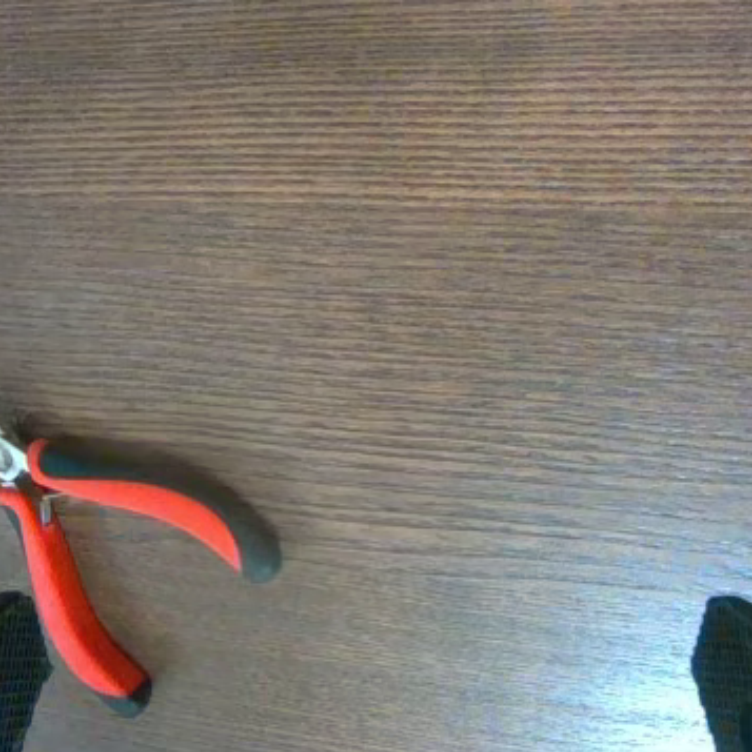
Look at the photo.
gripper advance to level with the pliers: 0.101 meters
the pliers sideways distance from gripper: left 0.097 meters
